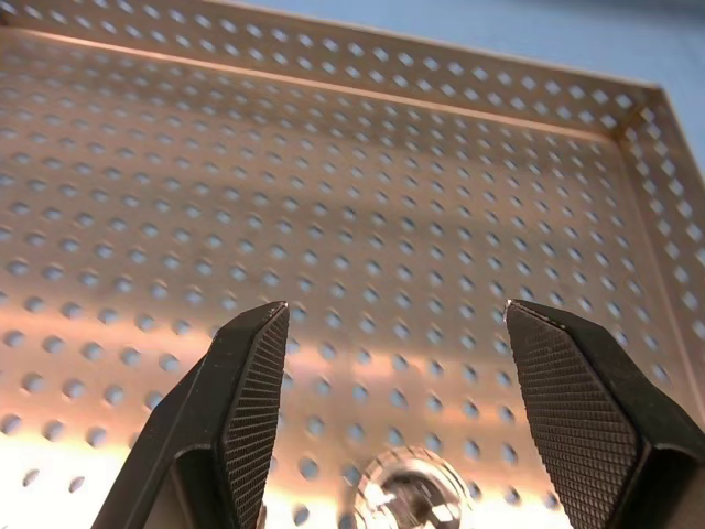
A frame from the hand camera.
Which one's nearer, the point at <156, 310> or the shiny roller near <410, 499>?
Closer: the shiny roller near <410, 499>
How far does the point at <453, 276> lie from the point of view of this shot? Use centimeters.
Close to 22.6cm.
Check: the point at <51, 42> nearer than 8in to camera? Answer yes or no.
no
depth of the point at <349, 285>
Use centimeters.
21.4cm from the camera.
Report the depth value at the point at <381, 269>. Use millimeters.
Depth: 222mm.
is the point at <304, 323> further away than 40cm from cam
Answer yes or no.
no
